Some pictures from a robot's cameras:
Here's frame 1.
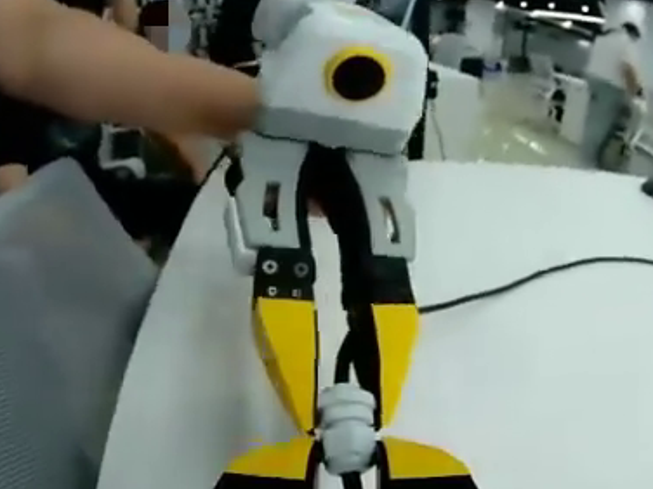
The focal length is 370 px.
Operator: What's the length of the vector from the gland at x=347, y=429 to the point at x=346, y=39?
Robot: ~14.4 cm
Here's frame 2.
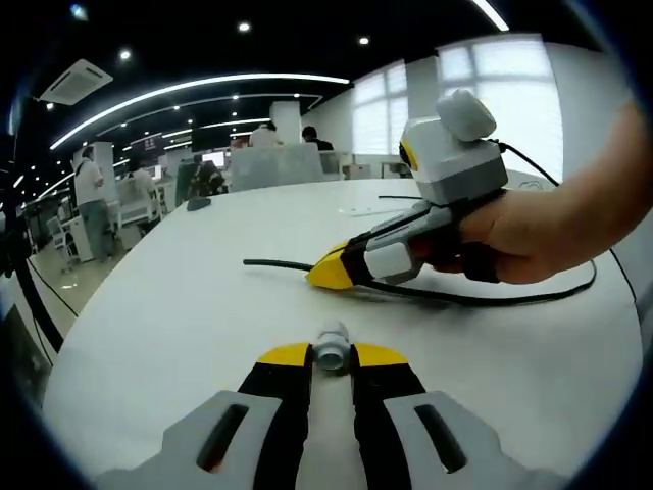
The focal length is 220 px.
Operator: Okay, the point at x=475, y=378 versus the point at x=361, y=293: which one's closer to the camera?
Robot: The point at x=475, y=378
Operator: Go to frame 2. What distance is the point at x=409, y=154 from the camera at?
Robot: ~13.3 cm
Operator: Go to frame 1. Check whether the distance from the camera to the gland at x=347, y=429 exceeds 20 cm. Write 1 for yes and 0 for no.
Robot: 0
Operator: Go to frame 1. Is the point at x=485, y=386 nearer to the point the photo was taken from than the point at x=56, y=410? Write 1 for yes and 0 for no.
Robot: 0
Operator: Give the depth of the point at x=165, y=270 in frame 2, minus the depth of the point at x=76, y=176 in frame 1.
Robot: -6.6 cm
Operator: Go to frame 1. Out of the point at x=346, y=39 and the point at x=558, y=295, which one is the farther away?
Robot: The point at x=558, y=295
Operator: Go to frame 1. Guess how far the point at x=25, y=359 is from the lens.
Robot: ~18.4 cm
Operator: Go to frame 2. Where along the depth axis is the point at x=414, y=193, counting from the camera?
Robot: ~71.8 cm
